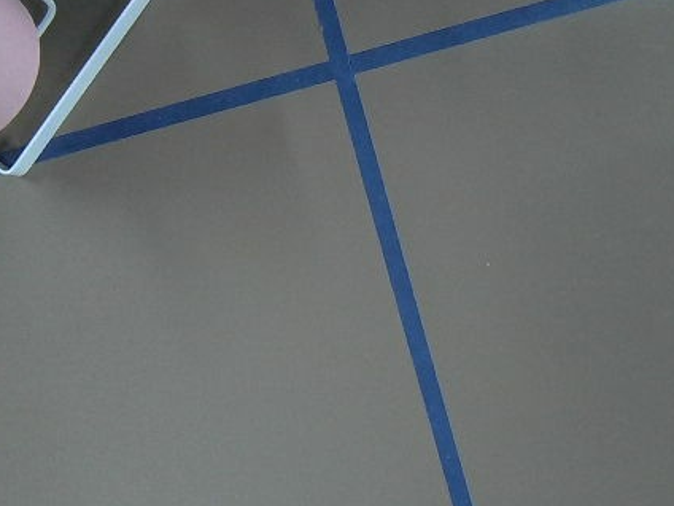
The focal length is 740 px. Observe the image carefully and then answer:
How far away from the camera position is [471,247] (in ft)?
1.23

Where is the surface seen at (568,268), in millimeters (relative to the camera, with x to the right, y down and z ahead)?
(118, 8, 371)

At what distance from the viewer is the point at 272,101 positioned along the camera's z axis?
14.84 inches

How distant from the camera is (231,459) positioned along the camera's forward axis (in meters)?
0.38

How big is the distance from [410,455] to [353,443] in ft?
0.10

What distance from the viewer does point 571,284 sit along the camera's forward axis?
37.1cm

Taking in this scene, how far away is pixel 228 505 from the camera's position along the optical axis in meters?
0.38

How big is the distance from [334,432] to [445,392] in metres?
0.06

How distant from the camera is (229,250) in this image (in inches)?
14.98

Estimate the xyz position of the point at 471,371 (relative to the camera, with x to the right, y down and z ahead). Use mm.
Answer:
(69, 61, 375)

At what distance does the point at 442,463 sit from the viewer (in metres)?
0.38

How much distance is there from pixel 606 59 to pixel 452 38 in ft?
0.26

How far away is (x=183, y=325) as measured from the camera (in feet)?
1.26

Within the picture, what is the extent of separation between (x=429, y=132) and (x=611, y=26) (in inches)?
4.15

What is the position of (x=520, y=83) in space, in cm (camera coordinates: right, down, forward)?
(9.3, -8.5, 37.0)

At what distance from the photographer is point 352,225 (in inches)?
14.83

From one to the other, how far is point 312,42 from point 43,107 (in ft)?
0.45

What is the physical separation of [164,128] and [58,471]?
18.4 cm
